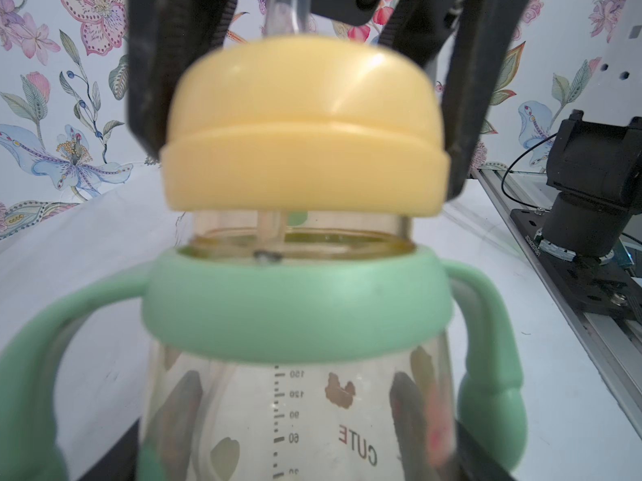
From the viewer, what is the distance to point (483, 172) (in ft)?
1.980

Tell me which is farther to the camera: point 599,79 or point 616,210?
point 599,79

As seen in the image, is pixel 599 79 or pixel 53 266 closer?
pixel 53 266

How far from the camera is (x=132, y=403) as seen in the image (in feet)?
0.627

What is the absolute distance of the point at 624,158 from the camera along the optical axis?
0.858ft

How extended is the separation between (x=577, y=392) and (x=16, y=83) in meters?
0.780

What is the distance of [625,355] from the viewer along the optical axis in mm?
244

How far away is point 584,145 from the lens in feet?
0.940

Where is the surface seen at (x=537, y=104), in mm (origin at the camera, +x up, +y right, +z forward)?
(242, 408, 541)

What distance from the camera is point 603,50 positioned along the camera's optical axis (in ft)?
1.595

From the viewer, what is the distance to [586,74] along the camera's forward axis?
0.506 m

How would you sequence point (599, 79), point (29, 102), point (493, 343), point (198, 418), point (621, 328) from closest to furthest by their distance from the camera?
1. point (198, 418)
2. point (493, 343)
3. point (621, 328)
4. point (29, 102)
5. point (599, 79)

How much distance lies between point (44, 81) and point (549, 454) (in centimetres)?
77.0

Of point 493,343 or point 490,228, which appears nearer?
point 493,343

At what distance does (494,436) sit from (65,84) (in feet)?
2.364

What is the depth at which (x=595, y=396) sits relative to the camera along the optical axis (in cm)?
21.2

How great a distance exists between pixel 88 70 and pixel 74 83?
4.0cm

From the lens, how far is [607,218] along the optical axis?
0.978 feet

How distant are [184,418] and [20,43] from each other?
658mm

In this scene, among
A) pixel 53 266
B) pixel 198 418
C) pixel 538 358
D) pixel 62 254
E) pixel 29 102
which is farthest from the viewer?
pixel 29 102

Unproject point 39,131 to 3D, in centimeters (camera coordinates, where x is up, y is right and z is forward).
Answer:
(17.9, -49.2, 43.5)

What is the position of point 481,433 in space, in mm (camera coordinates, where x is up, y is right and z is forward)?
(-50, 44, 80)

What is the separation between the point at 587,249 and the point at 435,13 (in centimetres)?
35.5
